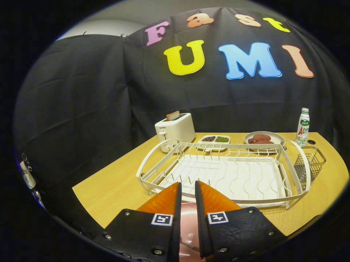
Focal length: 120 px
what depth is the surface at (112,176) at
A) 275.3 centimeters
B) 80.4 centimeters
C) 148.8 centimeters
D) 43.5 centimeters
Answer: D)
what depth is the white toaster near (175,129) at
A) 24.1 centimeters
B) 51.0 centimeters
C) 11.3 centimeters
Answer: B)
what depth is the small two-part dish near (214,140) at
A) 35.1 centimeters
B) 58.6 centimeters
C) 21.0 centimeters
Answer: B)
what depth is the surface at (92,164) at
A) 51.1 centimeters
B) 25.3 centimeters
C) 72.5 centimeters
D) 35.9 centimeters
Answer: C)
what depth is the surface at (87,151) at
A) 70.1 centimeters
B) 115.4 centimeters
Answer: A)
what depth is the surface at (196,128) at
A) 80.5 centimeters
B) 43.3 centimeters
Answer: A)
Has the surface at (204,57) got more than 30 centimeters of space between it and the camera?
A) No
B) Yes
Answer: B)
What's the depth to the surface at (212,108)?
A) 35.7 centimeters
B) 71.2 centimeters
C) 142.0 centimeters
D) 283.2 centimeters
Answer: B)
